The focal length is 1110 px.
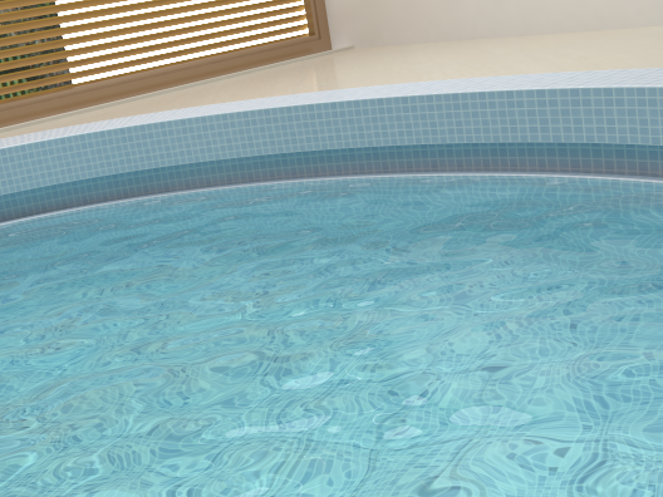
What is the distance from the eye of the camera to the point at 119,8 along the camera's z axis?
7176mm

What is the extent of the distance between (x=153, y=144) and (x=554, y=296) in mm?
2566

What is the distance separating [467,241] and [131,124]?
6.63 ft

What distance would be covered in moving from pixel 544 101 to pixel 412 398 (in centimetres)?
204

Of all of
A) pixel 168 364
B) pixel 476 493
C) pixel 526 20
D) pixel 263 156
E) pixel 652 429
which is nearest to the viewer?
pixel 476 493

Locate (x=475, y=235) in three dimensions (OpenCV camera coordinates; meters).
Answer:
(0.46, -0.04, 3.53)

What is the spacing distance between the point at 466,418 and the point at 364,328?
2.18 ft

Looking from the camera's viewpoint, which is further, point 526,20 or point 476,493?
point 526,20

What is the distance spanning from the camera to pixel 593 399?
2188mm

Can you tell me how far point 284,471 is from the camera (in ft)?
6.86

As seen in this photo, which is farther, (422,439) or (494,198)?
(494,198)

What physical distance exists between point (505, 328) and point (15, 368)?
4.22 ft

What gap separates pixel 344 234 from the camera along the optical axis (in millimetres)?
3804

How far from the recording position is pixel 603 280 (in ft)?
9.49

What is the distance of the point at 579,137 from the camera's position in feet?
13.2

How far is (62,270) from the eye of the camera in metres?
3.93

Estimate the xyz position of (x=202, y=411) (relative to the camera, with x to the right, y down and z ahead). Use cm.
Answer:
(-28, 36, 244)

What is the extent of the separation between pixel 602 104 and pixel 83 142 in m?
2.28

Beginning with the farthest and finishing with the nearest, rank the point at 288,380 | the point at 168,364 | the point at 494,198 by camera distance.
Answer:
the point at 494,198
the point at 168,364
the point at 288,380

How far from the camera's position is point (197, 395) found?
2.54m

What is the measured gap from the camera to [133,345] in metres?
2.97

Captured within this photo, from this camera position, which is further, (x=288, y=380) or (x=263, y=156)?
(x=263, y=156)

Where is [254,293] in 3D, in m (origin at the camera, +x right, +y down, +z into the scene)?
(-0.23, 0.13, 3.28)
